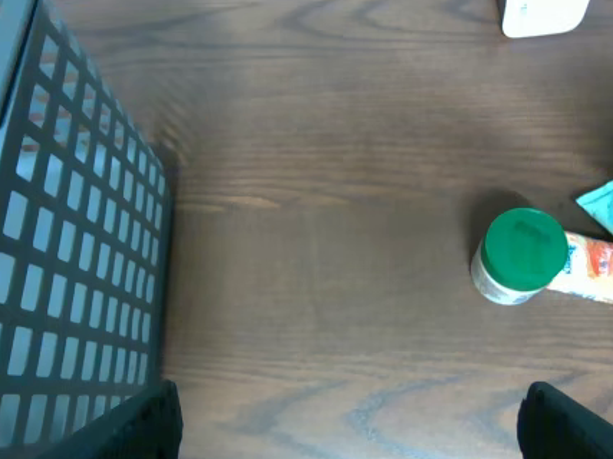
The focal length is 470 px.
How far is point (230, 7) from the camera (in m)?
0.588
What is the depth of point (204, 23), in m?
0.584
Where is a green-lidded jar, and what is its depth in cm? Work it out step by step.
Location: (523, 251)
Opposite edges: (490, 228), (545, 284)
Size in pixels = √((545 - 490)² + (284 - 228)²) = 78 px
Real size ≈ 6.1 cm
Distance from the camera = focal length · real size / size in pixels = 470 · 6.1 / 78 = 36.8 cm
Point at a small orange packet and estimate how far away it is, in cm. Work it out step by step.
Location: (596, 277)
Opposite edges: (590, 299), (605, 241)
Size in pixels = √((605 - 590)² + (299 - 241)²) = 60 px
Real size ≈ 5.6 cm
Distance from the camera = focal length · real size / size in pixels = 470 · 5.6 / 60 = 43.9 cm
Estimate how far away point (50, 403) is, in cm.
27.3
